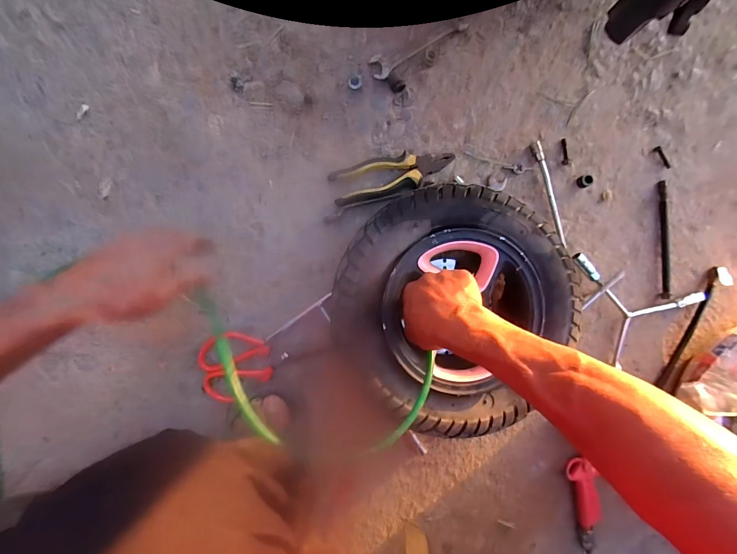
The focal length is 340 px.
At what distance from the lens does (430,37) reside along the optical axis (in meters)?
0.539

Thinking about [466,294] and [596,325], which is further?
[596,325]

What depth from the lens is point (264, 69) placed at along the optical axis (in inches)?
20.22

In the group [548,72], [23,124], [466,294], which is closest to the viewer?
[466,294]

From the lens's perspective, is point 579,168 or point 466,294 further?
point 579,168

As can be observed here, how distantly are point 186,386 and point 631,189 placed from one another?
780mm

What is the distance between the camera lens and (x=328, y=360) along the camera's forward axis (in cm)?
52.0

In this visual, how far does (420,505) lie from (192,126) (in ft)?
2.212

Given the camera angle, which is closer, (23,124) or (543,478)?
(23,124)

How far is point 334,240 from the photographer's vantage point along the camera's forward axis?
526mm

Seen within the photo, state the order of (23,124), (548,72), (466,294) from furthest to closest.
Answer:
(548,72)
(23,124)
(466,294)

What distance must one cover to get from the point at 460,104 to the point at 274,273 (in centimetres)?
39.7

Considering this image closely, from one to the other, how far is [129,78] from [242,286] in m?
0.339

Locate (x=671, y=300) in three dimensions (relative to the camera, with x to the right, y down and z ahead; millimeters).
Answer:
(505, 40, 569)

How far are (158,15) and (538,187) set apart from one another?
2.067 ft

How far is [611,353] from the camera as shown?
566mm

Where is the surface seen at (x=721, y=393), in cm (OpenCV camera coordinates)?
(45.0, 14.9, 43.6)

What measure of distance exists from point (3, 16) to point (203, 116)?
11.56 inches

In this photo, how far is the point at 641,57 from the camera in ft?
1.900

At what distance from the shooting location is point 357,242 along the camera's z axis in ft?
1.459

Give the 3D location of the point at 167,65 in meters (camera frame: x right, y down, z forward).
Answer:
(-0.294, -0.309, 0.500)

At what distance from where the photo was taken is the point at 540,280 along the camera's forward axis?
18.26 inches

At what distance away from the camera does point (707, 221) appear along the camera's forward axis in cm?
59.4
